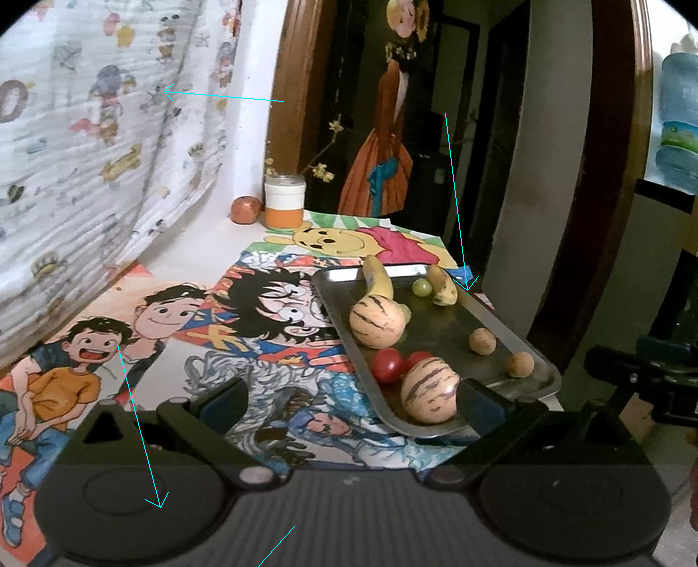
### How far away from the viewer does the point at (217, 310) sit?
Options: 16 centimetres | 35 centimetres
35 centimetres

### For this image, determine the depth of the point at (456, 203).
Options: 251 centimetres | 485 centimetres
251 centimetres

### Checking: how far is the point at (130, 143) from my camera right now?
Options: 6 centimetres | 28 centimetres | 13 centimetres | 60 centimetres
28 centimetres

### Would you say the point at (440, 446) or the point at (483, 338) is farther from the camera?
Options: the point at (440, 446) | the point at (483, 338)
the point at (483, 338)

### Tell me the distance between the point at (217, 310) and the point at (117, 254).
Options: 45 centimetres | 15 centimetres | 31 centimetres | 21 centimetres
15 centimetres

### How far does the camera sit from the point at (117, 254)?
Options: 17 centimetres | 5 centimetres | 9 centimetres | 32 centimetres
32 centimetres

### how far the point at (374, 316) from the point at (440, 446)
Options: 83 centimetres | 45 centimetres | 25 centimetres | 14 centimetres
14 centimetres

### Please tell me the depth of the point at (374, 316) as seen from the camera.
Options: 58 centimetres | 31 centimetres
31 centimetres

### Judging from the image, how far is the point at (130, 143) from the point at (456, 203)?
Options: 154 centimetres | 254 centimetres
254 centimetres

